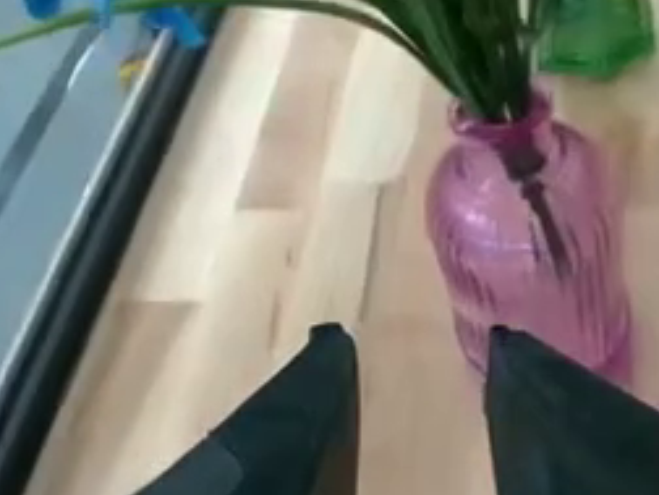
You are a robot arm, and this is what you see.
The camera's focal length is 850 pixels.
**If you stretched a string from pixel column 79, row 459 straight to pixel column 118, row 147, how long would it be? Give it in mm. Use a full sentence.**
The direct distance between pixel column 79, row 459 and pixel column 118, row 147 works out to 168 millimeters.

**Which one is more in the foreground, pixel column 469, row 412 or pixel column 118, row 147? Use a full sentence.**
Checking pixel column 469, row 412 against pixel column 118, row 147, the one with less depth is pixel column 469, row 412.

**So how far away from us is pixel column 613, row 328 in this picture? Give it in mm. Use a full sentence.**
Pixel column 613, row 328 appears at a camera distance of 291 millimeters.

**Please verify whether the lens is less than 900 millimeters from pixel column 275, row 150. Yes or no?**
yes

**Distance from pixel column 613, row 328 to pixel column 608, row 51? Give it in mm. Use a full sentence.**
A string stretched from pixel column 608, row 51 to pixel column 613, row 328 would measure 167 millimeters.

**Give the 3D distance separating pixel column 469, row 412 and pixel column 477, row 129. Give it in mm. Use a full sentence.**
Measured point to point, pixel column 469, row 412 and pixel column 477, row 129 are 125 millimeters apart.

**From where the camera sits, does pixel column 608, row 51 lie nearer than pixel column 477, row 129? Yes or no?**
no

